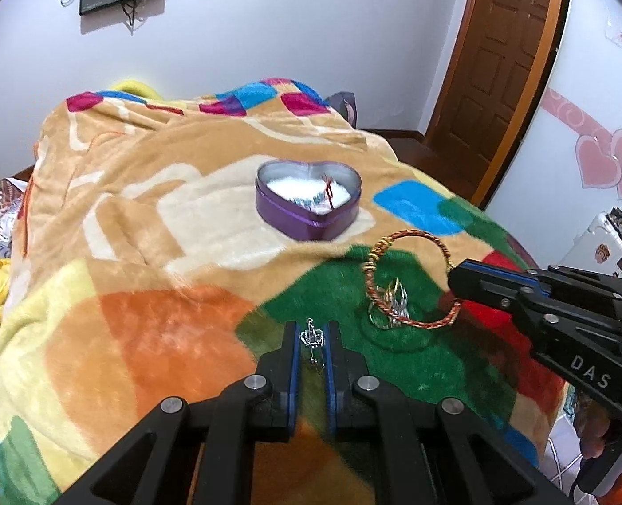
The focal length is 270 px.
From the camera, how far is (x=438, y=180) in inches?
62.63

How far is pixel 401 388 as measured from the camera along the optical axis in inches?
5.42

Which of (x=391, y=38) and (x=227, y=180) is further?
(x=391, y=38)

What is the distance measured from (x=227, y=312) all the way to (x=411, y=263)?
0.14 metres

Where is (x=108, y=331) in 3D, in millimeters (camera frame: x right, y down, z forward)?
(-109, 41, 112)

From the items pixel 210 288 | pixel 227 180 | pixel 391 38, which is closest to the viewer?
pixel 210 288

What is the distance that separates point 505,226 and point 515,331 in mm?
1123

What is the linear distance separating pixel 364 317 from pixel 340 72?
164.7 centimetres

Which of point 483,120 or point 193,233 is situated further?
point 483,120

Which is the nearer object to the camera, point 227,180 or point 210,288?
point 210,288

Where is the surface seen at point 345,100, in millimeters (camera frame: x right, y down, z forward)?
(181, -815, 1291)

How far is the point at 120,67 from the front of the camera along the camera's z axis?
80.0 cm

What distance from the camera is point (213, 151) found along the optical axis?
28.8 cm

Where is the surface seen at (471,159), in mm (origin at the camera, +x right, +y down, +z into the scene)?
(1139, -670, 1620)

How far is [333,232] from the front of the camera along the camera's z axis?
0.23m

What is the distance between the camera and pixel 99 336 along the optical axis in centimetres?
10.6

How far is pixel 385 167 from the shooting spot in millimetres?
343

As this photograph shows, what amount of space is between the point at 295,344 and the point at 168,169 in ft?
0.84

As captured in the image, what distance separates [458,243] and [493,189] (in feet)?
3.49

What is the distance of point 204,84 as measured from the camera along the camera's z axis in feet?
3.62

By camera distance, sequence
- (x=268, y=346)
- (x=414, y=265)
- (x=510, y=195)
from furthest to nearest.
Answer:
(x=510, y=195) > (x=414, y=265) > (x=268, y=346)

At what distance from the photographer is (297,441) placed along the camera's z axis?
0.10m

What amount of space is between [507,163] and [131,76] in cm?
174.0
